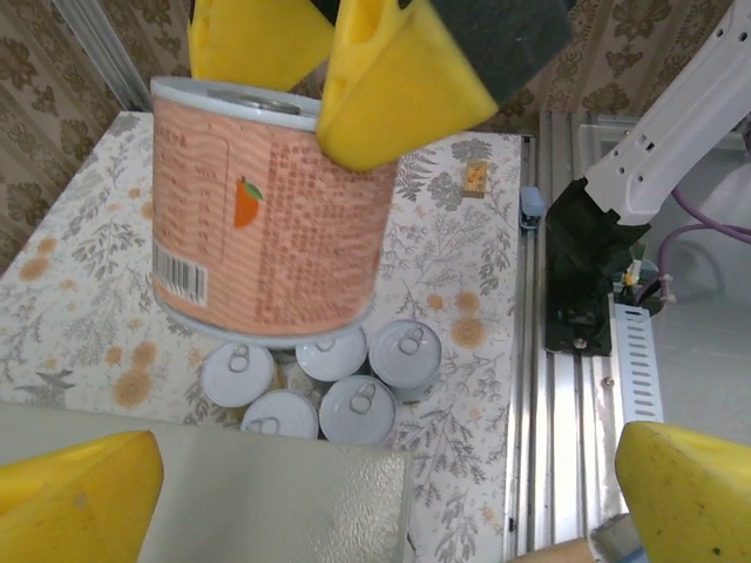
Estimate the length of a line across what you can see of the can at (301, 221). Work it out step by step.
Physical span ≈ 6.3 cm
Edge pixels: (154, 203), (382, 232)
Span in the image = √((382 - 154)² + (232 - 203)²) = 230 px
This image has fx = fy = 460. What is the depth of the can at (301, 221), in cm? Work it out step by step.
Distance from the camera = focal length × physical span / span in the image = 460 × 6.3 / 230 = 12.6 cm
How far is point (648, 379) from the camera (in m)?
0.493
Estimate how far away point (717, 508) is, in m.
0.067
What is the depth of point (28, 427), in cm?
15.4
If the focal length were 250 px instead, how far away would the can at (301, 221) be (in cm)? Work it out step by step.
Distance from the camera = focal length × physical span / span in the image = 250 × 6.3 / 230 = 6.8 cm
